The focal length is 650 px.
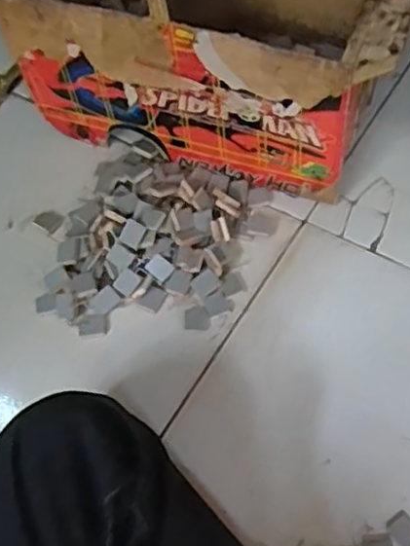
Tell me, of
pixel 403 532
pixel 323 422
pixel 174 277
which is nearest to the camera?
pixel 403 532

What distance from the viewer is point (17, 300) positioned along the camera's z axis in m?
0.647

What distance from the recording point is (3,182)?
728mm

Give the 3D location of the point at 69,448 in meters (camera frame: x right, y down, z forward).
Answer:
(-0.094, 0.122, 0.450)

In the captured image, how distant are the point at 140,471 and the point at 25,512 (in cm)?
7.9

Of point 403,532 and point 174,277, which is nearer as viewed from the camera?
point 403,532

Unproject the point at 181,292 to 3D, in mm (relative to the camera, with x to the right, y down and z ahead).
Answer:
(-22, 20, 635)

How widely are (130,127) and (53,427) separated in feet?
1.167

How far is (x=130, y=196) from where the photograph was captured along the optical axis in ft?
2.232

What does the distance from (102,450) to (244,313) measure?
0.735 feet

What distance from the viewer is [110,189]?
69.9cm

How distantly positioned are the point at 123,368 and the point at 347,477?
0.230 meters

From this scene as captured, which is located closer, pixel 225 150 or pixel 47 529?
pixel 47 529

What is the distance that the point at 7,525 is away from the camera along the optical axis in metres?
0.423

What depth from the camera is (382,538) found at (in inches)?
19.65

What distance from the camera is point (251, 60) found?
22.82 inches

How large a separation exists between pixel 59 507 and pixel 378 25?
17.86 inches

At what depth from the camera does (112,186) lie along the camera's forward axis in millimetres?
701

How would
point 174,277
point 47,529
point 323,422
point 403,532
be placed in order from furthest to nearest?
point 174,277 → point 323,422 → point 403,532 → point 47,529

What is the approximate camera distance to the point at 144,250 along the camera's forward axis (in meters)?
0.645

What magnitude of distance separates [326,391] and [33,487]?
26.8 centimetres

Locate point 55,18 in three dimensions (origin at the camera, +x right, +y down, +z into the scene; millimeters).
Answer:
(-131, -225, 632)

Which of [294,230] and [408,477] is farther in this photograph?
[294,230]
